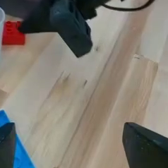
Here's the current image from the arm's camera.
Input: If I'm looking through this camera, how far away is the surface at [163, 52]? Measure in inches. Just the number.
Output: 16.7
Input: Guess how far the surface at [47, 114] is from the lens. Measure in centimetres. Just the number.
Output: 29.7
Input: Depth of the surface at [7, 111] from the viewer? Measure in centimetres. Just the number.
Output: 28.5
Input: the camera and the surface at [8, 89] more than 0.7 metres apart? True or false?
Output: False.
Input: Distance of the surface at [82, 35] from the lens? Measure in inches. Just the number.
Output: 9.0
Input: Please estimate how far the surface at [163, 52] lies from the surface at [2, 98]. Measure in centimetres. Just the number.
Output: 28.8
